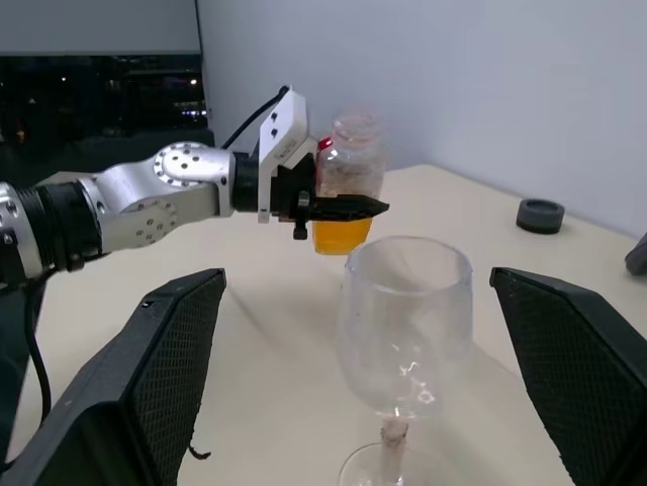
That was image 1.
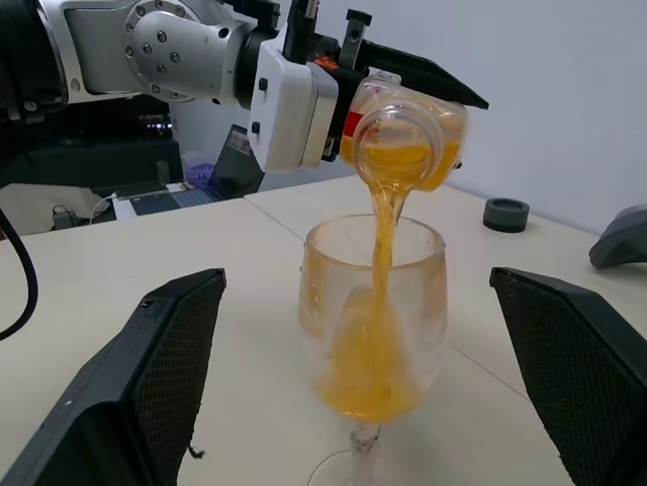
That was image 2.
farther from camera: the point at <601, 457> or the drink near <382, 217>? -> The drink near <382, 217>.
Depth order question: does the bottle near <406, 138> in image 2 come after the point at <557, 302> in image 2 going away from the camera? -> Yes.
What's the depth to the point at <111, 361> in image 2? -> 60 mm.
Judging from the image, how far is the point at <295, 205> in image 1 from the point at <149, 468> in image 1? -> 283 mm.
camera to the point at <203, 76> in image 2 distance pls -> 217 mm.
